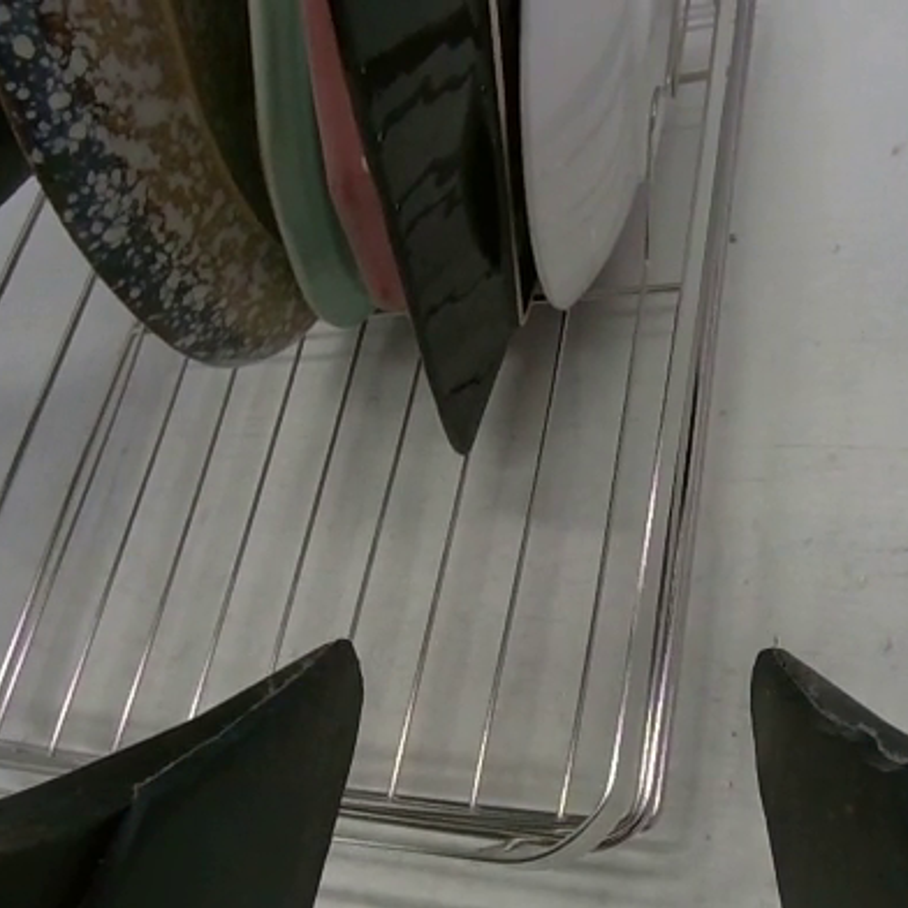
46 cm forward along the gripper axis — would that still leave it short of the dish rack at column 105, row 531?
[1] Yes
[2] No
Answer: 2
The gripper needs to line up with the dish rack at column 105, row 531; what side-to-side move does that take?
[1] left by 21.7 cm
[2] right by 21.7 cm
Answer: 1
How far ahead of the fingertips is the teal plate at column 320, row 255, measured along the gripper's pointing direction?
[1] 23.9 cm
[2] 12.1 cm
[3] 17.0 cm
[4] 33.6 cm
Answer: 3
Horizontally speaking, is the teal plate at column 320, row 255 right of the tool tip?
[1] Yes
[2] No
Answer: 2
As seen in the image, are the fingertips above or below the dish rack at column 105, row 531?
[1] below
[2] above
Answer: 1
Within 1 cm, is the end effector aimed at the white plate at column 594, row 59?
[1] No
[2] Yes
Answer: 1
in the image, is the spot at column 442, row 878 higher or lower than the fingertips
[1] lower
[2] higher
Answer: 1
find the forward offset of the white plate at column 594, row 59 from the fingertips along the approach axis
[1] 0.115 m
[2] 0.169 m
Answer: 2
